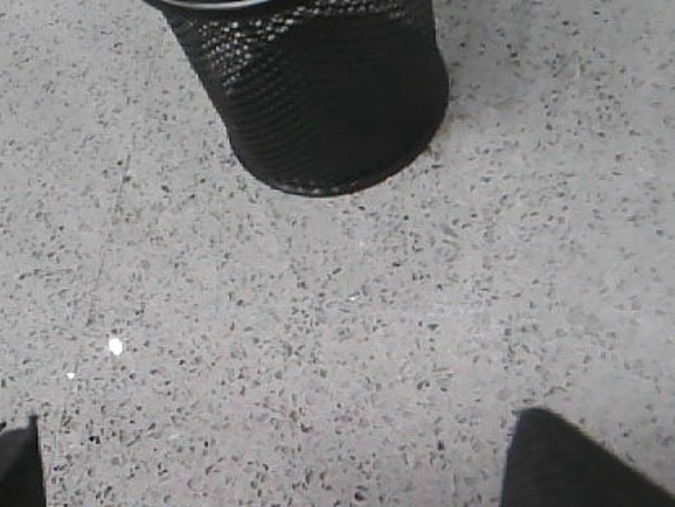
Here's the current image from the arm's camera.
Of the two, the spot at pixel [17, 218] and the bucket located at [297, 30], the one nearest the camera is the bucket located at [297, 30].
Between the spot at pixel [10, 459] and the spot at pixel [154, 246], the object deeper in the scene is the spot at pixel [154, 246].
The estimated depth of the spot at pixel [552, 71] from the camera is 28.3 cm.
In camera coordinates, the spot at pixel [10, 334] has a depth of 28.0 cm.
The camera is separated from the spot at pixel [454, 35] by 30.0 cm.
